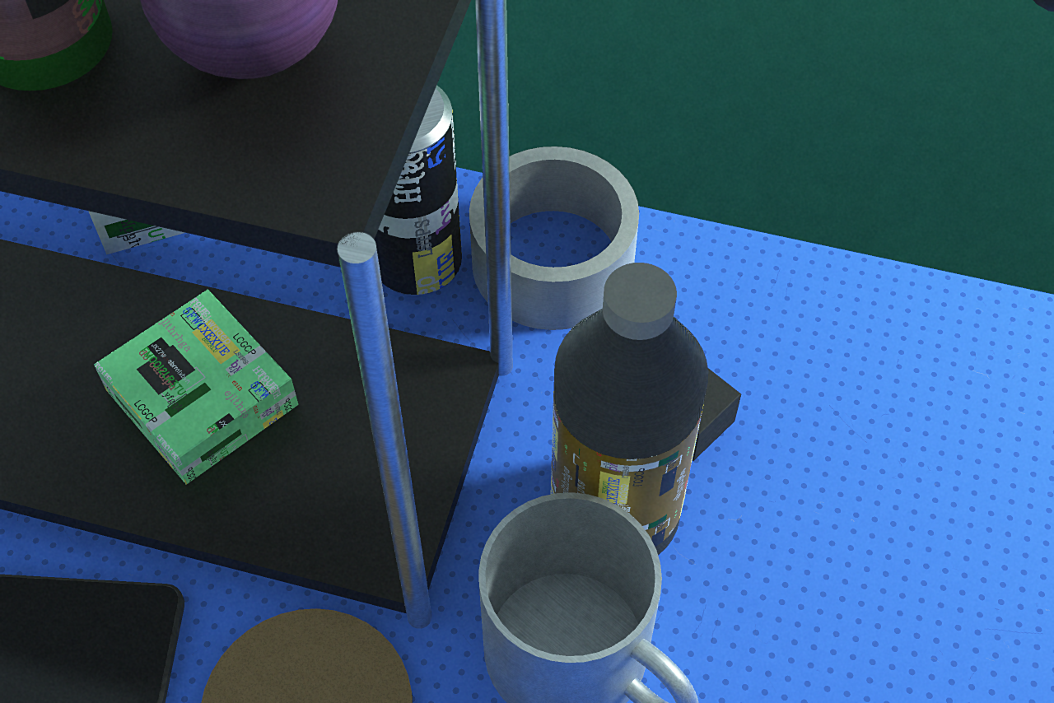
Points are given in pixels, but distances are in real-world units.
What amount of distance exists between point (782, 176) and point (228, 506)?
73.7cm

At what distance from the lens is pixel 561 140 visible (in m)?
1.366

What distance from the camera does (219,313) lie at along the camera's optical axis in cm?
77.8

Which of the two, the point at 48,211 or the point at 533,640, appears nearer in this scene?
the point at 533,640

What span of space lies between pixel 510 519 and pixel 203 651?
0.181 meters

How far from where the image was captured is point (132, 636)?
2.347ft

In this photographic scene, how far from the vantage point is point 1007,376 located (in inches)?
31.69

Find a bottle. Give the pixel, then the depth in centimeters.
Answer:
[630,402], 61.6 centimeters

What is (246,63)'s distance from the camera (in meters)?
0.470

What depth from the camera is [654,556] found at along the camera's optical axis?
64.9 centimetres

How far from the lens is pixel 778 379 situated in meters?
0.804

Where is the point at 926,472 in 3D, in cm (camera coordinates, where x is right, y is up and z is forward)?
(21.5, -6.5, 77.3)

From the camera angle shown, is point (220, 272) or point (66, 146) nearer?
point (66, 146)

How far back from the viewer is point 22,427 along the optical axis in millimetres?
773

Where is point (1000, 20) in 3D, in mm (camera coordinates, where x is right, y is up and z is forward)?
(365, 255, 1110)

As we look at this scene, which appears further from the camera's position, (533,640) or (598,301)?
(598,301)

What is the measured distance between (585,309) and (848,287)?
0.515ft

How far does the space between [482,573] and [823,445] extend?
232mm
